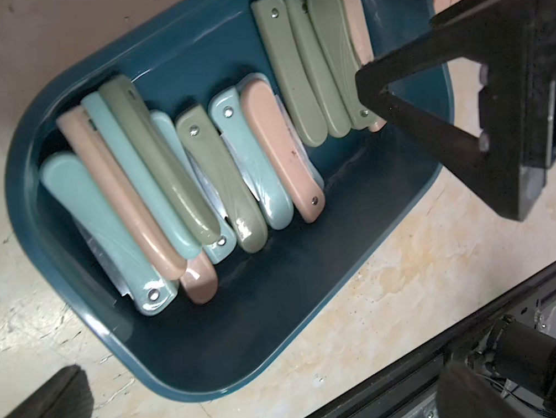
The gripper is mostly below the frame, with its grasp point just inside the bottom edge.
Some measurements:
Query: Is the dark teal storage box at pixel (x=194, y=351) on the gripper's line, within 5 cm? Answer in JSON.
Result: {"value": false}
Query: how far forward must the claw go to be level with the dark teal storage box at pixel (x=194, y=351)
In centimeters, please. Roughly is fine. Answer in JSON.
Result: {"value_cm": 8}
